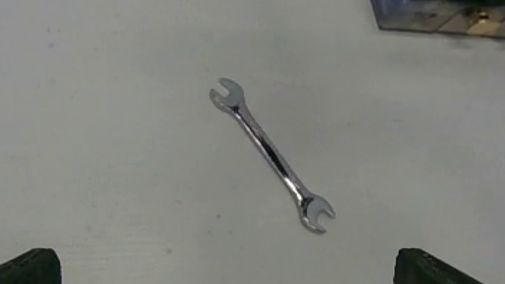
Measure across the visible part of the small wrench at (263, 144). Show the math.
Actual size ≈ 12.7 cm
Edges: (225, 94), (317, 215)
Size in the image = sqrt((317 - 225)^2 + (215 - 94)^2) = 152 px
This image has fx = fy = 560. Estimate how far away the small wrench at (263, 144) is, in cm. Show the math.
Distance = focal length * actual size / size in the image = 560 * 12.7 / 152 = 46.8 cm
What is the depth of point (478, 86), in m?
0.609
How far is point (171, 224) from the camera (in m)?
0.417
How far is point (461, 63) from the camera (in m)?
0.609
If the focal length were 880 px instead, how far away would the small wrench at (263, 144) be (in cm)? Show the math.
Distance = focal length * actual size / size in the image = 880 * 12.7 / 152 = 73.5 cm
